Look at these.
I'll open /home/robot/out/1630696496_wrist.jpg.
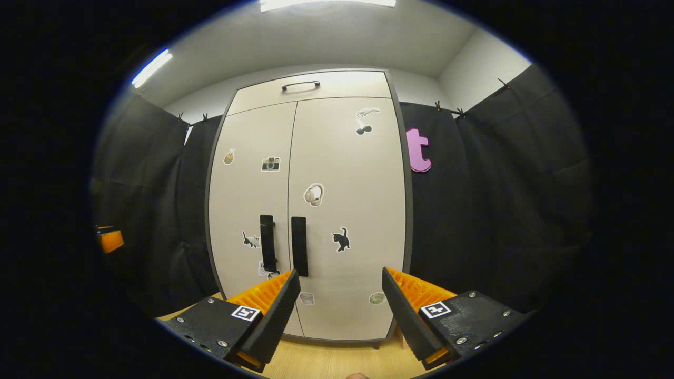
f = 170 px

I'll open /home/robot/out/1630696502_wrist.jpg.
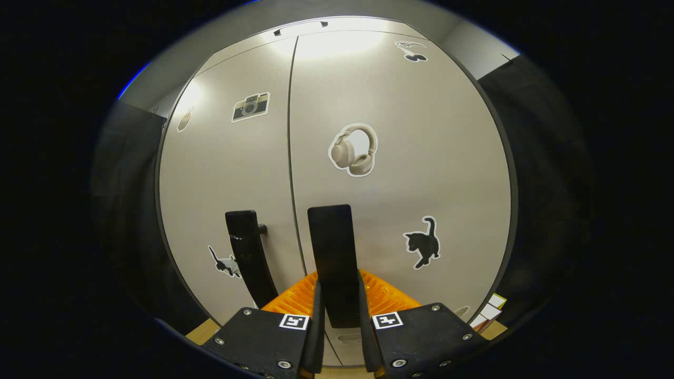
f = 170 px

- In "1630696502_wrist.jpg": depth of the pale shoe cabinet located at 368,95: 15 cm
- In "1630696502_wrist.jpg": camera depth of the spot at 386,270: 15 cm
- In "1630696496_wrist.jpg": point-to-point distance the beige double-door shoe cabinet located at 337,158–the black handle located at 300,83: 33 cm
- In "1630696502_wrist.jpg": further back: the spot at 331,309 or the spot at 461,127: The spot at 461,127
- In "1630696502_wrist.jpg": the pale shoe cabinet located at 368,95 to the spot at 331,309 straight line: 24 cm
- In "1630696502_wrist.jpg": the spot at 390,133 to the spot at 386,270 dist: 15 cm
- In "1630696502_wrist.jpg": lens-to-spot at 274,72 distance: 16 cm
